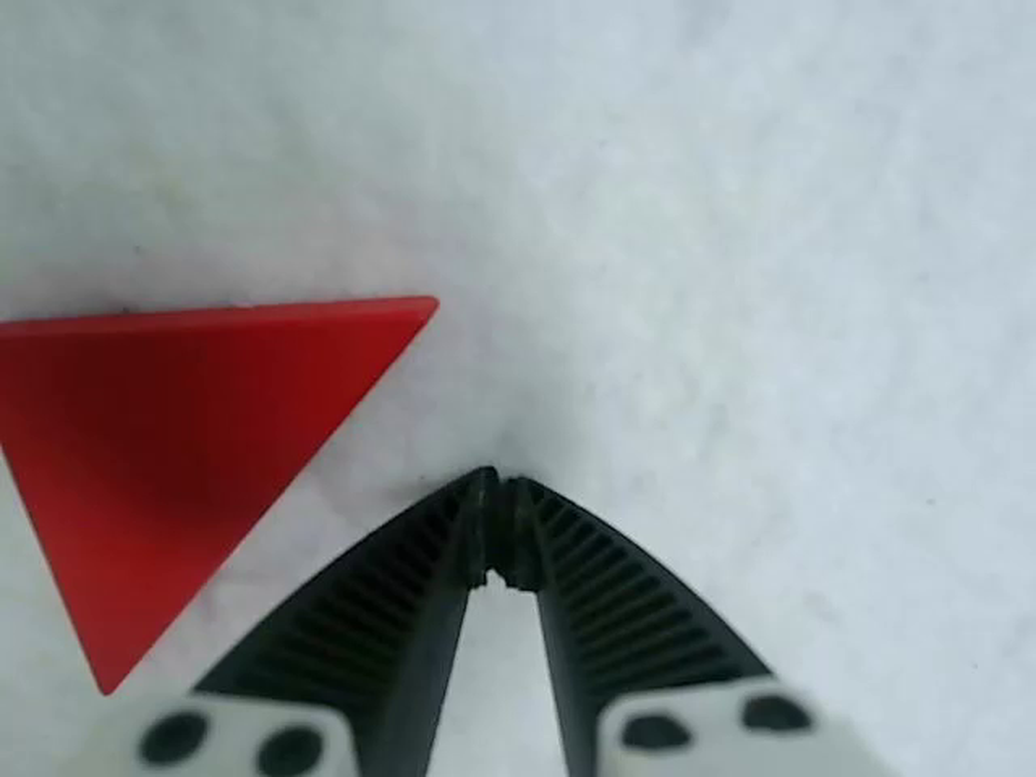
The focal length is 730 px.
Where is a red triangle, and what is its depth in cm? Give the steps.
Location: (156, 429)
Edge pixels: (64, 321), (275, 500)
Size in pixels = √((275 - 64)² + (500 - 321)²) = 277 px
Actual size ≈ 4.0 cm
Distance = focal length × actual size / size in pixels = 730 × 4.0 / 277 = 10.5 cm
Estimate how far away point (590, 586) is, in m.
0.094
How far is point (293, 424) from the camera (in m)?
0.111
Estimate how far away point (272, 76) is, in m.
0.093
